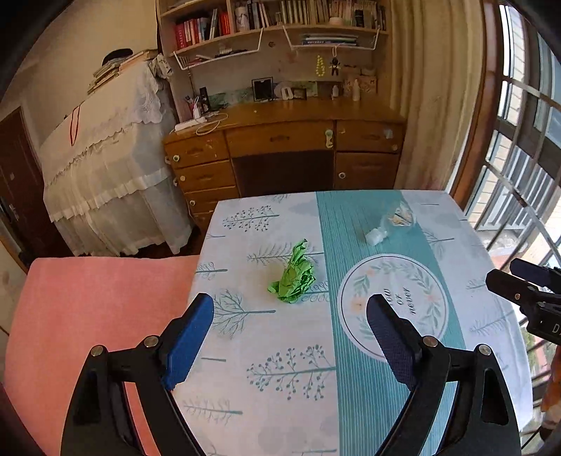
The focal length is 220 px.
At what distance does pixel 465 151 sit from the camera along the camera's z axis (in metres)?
0.572

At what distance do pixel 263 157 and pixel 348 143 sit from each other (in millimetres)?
404

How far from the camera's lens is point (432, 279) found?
1.163 ft

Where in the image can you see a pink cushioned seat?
(98, 309)

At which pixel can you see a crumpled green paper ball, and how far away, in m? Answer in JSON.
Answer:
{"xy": [293, 274], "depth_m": 0.338}

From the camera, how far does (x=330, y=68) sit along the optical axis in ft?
2.590

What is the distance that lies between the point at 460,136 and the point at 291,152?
730mm

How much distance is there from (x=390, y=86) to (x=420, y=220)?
897 mm

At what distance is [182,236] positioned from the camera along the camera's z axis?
1.292 metres

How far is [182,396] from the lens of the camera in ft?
0.819

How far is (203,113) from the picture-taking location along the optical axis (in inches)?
42.12

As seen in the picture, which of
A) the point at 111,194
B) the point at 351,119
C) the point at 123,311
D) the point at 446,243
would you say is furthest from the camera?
the point at 111,194

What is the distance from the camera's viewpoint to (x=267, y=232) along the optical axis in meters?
0.471

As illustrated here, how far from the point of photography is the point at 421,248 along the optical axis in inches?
15.91

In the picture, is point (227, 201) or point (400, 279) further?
point (227, 201)

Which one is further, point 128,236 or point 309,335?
point 128,236

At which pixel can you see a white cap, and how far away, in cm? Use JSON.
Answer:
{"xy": [375, 236], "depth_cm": 40.7}

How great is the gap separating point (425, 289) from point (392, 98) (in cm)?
102.0

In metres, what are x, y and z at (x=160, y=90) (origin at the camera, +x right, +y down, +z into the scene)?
(-0.725, -0.837, 0.815)

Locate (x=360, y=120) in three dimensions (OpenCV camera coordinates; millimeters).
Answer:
(306, -526, 801)
